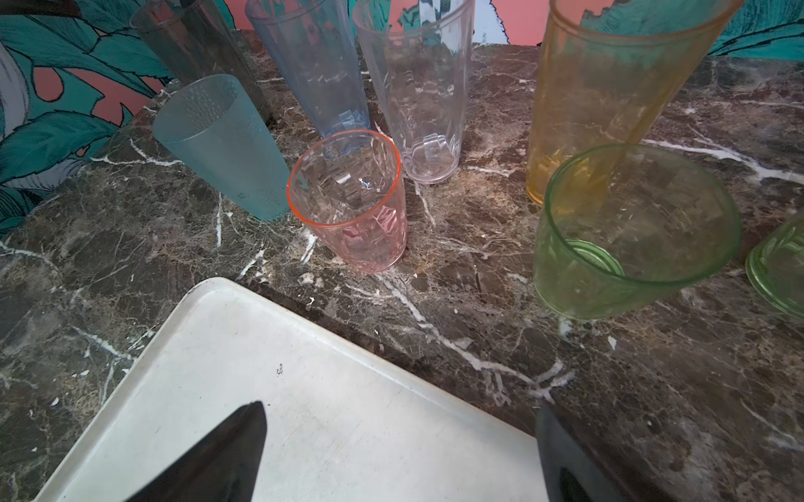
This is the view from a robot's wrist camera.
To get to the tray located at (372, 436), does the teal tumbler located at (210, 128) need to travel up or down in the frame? down
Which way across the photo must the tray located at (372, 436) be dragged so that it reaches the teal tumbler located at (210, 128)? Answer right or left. left
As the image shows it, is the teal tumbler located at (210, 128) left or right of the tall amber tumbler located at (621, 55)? left
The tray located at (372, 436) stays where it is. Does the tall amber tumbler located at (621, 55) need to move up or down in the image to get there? down
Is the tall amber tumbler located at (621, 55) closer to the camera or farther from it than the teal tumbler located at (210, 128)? closer
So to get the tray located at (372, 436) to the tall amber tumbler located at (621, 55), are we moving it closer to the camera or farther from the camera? closer
